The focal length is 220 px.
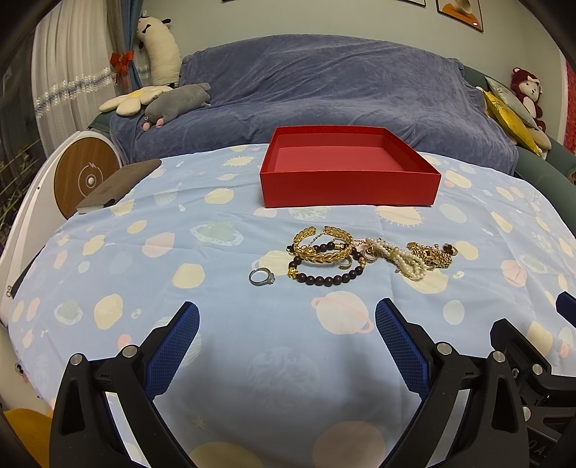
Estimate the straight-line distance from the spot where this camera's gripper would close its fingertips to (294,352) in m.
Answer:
0.05

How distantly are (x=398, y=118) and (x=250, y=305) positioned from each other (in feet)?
3.13

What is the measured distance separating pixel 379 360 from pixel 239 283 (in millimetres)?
134

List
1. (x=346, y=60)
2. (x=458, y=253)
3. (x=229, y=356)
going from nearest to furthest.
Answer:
(x=229, y=356) → (x=458, y=253) → (x=346, y=60)

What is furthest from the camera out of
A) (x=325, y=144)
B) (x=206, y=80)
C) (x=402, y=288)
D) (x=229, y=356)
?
(x=206, y=80)

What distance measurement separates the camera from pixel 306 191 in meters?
0.27

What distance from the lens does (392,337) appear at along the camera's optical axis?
3.55 inches

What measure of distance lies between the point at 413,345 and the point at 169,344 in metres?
0.10

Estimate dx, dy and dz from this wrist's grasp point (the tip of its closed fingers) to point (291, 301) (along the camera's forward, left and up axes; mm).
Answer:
(49, -2, -14)

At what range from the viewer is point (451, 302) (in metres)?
0.16

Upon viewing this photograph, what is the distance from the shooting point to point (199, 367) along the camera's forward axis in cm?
13.7

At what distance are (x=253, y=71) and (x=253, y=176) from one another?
1.21 metres

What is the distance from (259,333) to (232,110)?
3.512 ft

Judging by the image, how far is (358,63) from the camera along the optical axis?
0.94 m

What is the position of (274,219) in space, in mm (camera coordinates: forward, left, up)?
(264, 18, 27)

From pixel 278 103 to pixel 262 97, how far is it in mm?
181

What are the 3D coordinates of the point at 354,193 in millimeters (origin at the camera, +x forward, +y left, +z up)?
(266, -81, 60)

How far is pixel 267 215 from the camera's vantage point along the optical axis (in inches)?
10.81

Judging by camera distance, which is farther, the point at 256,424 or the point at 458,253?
the point at 458,253

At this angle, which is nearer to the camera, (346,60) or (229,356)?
(229,356)

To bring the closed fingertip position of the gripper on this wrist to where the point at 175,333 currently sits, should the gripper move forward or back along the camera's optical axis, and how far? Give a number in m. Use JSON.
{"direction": "back", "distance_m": 0.047}

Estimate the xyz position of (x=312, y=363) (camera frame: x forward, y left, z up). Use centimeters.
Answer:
(13.9, -1.6, -8.5)

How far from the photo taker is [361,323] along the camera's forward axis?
0.16m

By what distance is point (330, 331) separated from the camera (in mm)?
157

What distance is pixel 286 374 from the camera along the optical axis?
134mm

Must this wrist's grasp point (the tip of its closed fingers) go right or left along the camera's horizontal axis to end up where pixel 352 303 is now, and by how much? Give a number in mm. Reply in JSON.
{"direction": "right", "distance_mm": 53}

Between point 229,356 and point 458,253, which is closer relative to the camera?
point 229,356
